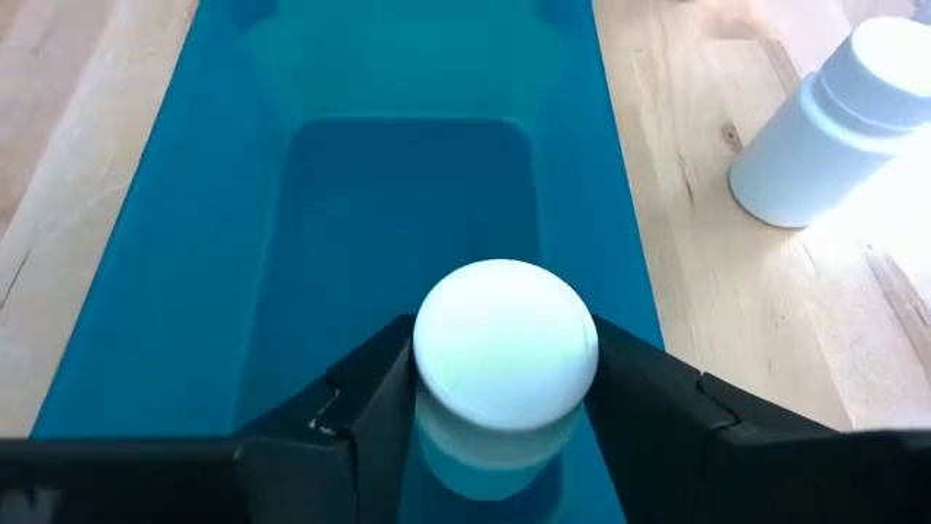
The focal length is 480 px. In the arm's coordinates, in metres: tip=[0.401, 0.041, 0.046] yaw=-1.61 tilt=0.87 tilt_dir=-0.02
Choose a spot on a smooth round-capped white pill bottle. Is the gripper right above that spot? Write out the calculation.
Smooth round-capped white pill bottle: pixel (506, 350)
Spot straight below the gripper: (507, 340)
Gap right in the picture: about -0.002 m
Gap up in the picture: about -0.008 m
Picture right, in the arm's axes = (cos(yaw), sin(yaw)) = (cos(-1.61), sin(-1.61)) = (-0.039, -0.999)
Picture up, in the arm's axes = (-sin(yaw), cos(yaw)) = (0.999, -0.039)
Move = gap right * picture right + gap up * picture up = -0.002 * (-0.039, -0.999) + (-0.008) * (0.999, -0.039) = (-0.008, 0.002) m
Target = tip + move = (0.401, 0.041) + (-0.008, 0.002) = (0.393, 0.043) m
Length of the move = sqrt((-0.008)^2 + 0.002^2) = 0.008 m
Lined up (within 0.02 m)? 0.008 < 0.02, so yes
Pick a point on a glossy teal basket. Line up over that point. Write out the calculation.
Glossy teal basket: pixel (173, 277)
Spot straight below the gripper: (507, 340)
Gap right in the picture: about -0.090 m
Gap up in the picture: about 0.020 m
Picture right, in the arm's axes = (cos(yaw), sin(yaw)) = (cos(-1.61), sin(-1.61)) = (-0.039, -0.999)
Picture up, in the arm's axes = (-sin(yaw), cos(yaw)) = (0.999, -0.039)
Move = gap right * picture right + gap up * picture up = -0.090 * (-0.039, -0.999) + 0.020 * (0.999, -0.039) = (0.023, 0.089) m
Target = tip + move = (0.401, 0.041) + (0.023, 0.089) = (0.424, 0.130) m
Length of the move = sqrt(0.023^2 + 0.089^2) = 0.092 m
Lined up already (within 0.02 m)? 0.092 >= 0.02, so no
